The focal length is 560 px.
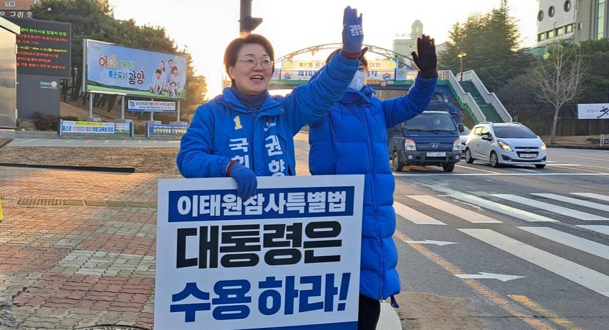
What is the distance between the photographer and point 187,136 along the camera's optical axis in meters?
2.63

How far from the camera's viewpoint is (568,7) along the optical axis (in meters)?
71.1

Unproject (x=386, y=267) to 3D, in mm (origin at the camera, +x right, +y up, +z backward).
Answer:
(411, -515, -2822)

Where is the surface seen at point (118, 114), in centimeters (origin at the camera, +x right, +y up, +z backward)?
(-1993, 536, -6034)

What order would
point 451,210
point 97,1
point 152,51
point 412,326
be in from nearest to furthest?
1. point 412,326
2. point 451,210
3. point 152,51
4. point 97,1

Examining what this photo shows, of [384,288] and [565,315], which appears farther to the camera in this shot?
[565,315]

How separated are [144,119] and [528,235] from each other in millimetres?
57856

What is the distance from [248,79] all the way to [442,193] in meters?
10.3

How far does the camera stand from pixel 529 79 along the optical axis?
2088 inches

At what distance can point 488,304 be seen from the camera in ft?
15.8

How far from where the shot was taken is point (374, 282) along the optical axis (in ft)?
9.18

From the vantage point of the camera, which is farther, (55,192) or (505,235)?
(55,192)

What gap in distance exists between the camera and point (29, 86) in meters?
38.2

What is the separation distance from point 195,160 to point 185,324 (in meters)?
0.73

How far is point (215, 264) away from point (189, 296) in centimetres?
18

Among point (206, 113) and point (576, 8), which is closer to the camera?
point (206, 113)

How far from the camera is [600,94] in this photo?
4969cm

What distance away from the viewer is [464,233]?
313 inches

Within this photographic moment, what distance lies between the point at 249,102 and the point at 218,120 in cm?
19

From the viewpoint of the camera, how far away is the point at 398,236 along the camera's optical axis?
775 cm

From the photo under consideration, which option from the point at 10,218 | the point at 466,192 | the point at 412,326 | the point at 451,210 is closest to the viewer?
the point at 412,326

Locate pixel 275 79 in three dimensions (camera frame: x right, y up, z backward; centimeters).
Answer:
(-352, 1032, -6800)

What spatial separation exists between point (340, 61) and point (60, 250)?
446 cm
